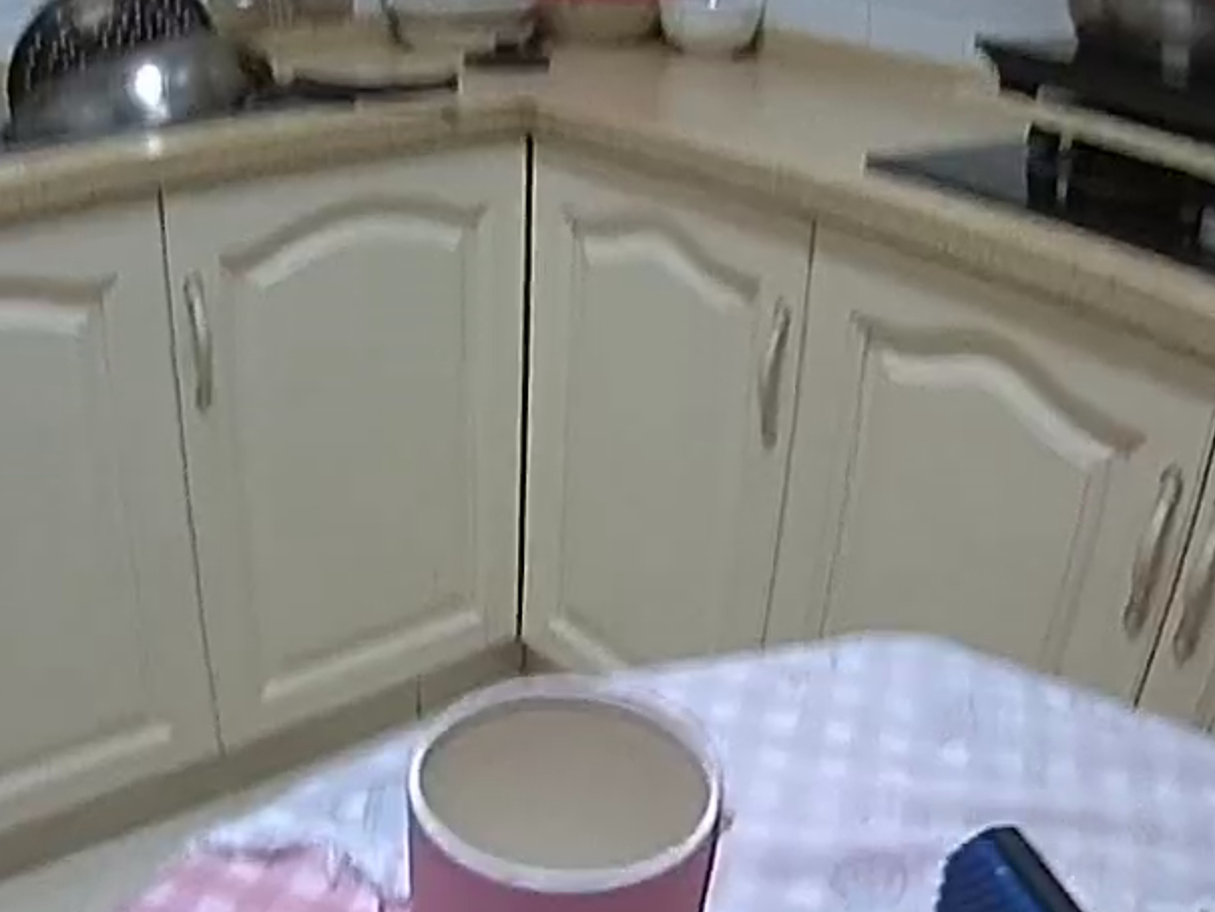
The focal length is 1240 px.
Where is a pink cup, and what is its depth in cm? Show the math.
Position in the image: (567, 810)
Endpoints: (412, 910), (703, 905)
Size in pixels = √((703 − 412)² + (910 − 905)²) = 291 px
Real size ≈ 7.4 cm
Distance = focal length × real size / size in pixels = 1240 × 7.4 / 291 = 31.5 cm
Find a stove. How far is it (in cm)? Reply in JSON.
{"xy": [1101, 193], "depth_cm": 96.3}
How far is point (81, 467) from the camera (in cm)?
118.8
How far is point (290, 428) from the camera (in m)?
1.31
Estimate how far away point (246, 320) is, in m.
1.23
